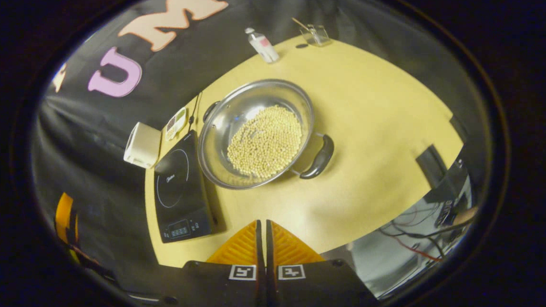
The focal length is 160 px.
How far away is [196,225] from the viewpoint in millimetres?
275

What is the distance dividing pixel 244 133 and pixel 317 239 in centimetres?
31.5

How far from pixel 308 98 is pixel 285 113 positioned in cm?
11.0

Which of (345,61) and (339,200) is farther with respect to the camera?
(345,61)

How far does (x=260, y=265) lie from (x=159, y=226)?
0.483 metres

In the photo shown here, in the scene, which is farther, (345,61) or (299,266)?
(345,61)

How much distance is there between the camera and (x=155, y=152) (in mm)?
578

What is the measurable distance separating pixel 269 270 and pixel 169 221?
0.412 metres

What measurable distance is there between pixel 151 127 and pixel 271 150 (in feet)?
2.334

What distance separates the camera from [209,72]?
22.14 inches

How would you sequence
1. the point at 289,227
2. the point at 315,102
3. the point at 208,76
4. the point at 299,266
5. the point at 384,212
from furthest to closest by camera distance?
the point at 208,76 → the point at 315,102 → the point at 289,227 → the point at 384,212 → the point at 299,266

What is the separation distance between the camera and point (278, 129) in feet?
1.123

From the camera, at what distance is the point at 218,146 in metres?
0.353

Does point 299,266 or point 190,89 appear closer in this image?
point 299,266

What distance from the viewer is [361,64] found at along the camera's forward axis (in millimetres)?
318

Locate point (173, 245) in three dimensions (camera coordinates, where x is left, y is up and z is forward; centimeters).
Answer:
(33.3, -35.3, 34.5)

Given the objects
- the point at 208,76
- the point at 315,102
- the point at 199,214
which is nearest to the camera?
the point at 199,214

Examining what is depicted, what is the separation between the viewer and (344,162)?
0.821 feet

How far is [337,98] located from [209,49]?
0.550m

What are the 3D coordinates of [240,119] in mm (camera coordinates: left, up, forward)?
(82, 100, 377)

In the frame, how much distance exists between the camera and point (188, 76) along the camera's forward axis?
51.4cm

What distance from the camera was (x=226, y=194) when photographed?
33.0cm

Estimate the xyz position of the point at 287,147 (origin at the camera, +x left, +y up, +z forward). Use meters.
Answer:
(-0.030, 0.015, 0.310)
